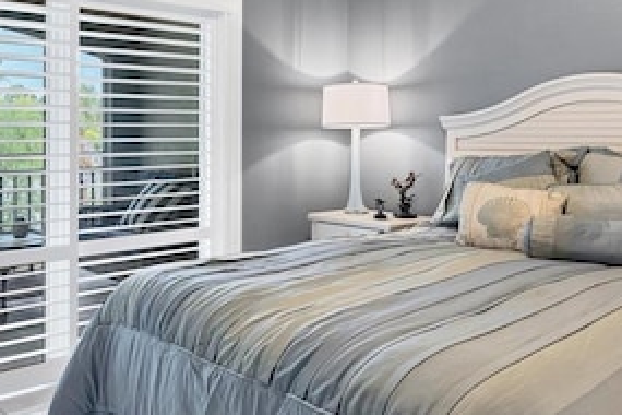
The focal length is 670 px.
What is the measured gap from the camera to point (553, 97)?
3.44 m

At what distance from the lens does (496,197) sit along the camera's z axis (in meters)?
2.87

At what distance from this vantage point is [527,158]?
316 cm

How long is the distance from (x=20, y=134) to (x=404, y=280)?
1.97m

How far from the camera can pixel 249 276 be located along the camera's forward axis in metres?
2.30

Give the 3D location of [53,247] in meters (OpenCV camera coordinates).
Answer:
(-1.25, 0.19, 3.32)

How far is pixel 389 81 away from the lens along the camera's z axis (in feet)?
14.2

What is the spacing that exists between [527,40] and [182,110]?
6.42 ft

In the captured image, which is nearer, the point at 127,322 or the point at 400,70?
the point at 127,322

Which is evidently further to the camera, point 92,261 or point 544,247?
point 92,261

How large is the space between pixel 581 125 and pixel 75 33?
100 inches

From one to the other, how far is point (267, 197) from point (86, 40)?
4.77 feet

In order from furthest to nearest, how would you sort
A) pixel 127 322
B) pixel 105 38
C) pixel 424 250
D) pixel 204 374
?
pixel 105 38
pixel 424 250
pixel 127 322
pixel 204 374

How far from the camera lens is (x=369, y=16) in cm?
441

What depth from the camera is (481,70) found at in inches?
151

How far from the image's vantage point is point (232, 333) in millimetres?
1908

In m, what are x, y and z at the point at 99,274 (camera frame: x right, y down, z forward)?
(-1.09, 0.33, 3.53)

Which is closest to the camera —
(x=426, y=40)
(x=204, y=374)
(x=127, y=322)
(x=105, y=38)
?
(x=204, y=374)

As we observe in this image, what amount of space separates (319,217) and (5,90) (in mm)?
1967

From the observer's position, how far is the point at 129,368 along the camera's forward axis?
227cm

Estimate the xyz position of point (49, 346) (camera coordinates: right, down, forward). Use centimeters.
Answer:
(-128, 67, 338)

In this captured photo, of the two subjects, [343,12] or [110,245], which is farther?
[343,12]

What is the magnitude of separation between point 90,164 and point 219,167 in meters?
0.79
